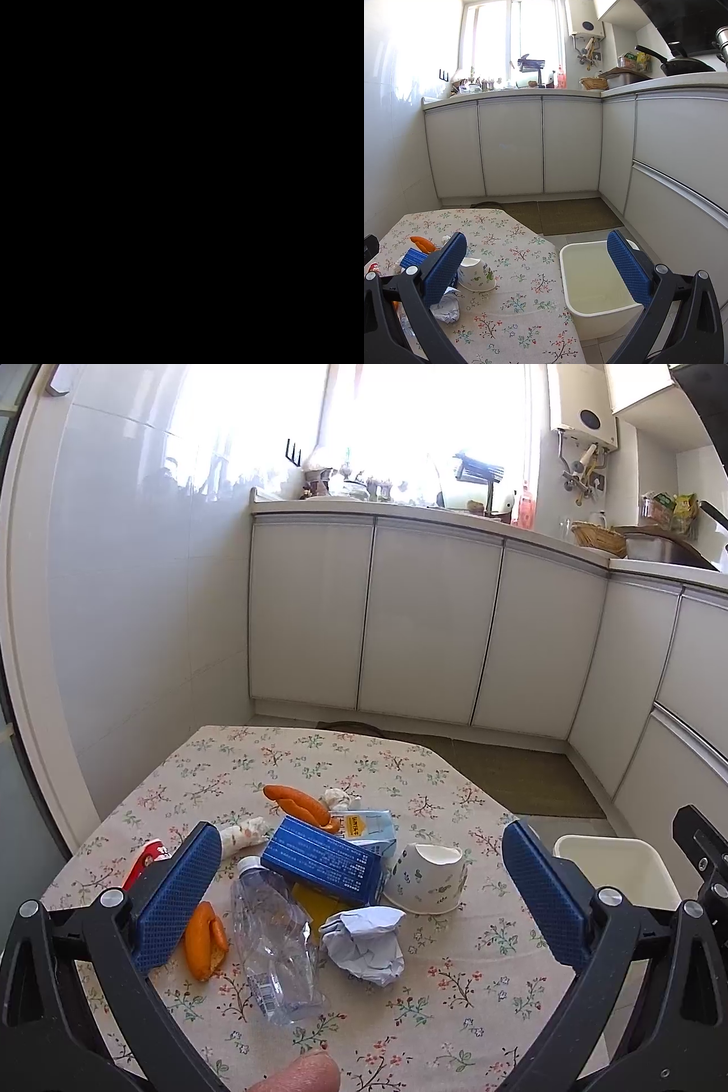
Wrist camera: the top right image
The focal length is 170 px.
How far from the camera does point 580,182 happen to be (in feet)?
3.928

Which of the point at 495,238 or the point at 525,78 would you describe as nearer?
the point at 495,238

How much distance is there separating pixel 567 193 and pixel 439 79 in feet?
4.530

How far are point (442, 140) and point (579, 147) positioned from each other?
916 mm

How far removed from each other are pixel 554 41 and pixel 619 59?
0.722 meters

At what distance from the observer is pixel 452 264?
79 millimetres

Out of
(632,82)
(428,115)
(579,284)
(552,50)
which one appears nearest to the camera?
(579,284)

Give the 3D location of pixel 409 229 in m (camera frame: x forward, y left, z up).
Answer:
(0.460, 0.488, -0.169)

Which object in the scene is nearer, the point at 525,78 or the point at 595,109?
the point at 595,109

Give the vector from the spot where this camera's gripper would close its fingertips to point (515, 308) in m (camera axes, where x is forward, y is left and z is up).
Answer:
(0.135, 0.049, -0.203)

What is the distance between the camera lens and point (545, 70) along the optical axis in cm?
126.9

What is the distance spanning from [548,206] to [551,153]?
14.19 inches

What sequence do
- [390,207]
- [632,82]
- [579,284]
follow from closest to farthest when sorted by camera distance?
1. [579,284]
2. [390,207]
3. [632,82]

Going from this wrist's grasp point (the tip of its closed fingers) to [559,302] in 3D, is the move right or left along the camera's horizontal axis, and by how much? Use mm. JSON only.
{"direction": "right", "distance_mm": 34}

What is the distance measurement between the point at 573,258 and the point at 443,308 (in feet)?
1.153

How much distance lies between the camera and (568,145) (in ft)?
3.592

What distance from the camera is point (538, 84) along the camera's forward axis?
4.189 ft

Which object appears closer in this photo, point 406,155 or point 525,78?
point 406,155

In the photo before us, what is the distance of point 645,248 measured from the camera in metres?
0.702

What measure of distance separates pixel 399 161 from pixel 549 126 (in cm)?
91.4

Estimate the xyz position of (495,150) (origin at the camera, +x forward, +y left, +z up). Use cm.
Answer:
(104.7, 31.6, 20.4)

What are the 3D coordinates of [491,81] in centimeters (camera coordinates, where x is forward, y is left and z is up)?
(139.9, 51.2, 97.0)

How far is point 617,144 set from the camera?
2.965 feet

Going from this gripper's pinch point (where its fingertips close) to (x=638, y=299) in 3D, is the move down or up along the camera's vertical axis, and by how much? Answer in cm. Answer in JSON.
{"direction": "down", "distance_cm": 1.8}

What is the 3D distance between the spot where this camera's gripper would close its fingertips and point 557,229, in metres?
0.843

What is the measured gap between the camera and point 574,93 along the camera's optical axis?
3.183 feet

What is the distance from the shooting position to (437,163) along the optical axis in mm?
1023
